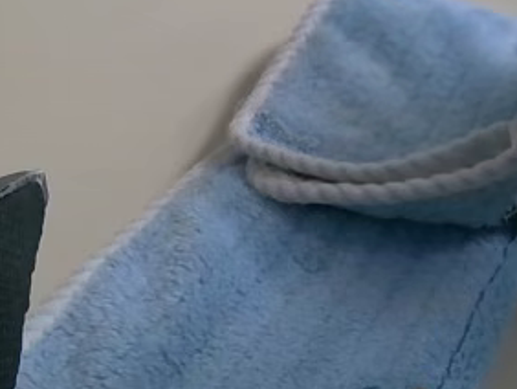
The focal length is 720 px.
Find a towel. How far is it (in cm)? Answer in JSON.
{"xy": [266, 371], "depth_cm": 18.4}
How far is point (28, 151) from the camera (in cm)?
27.5
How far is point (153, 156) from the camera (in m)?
0.274
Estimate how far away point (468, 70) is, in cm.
28.9
